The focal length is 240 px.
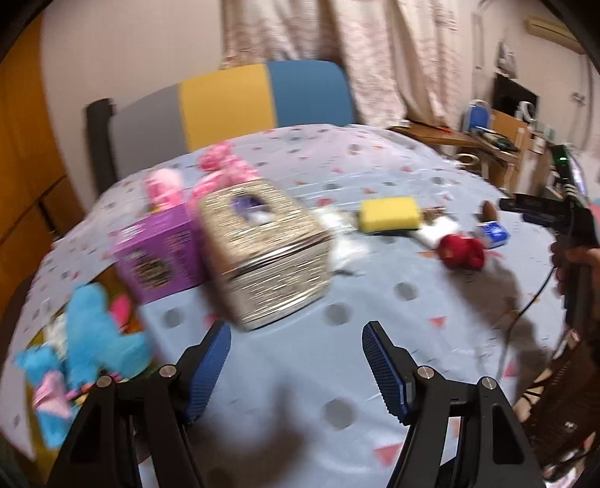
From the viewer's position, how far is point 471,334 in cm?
22.2

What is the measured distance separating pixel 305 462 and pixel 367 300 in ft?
0.669

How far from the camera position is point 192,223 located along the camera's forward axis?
26.8 centimetres

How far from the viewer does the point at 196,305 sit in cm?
29.0

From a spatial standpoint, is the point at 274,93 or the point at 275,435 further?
the point at 274,93

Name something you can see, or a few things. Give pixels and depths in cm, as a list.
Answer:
- purple box (160,254): 26.2 cm
- gold tissue box (265,250): 21.1 cm

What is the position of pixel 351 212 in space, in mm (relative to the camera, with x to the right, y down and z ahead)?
(99, -61, 445)

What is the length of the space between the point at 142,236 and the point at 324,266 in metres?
0.227

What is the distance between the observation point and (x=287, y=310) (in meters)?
0.260

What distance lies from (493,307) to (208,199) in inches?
16.84

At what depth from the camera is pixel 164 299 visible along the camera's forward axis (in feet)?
0.979

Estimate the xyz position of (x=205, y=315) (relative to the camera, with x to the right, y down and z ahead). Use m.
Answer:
(-0.122, 0.091, 0.276)

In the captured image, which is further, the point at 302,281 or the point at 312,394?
the point at 302,281

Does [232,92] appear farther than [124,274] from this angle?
Yes

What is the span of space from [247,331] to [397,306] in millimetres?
187

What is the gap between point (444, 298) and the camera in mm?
274

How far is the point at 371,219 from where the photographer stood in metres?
0.377

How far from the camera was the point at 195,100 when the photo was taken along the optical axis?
796 millimetres
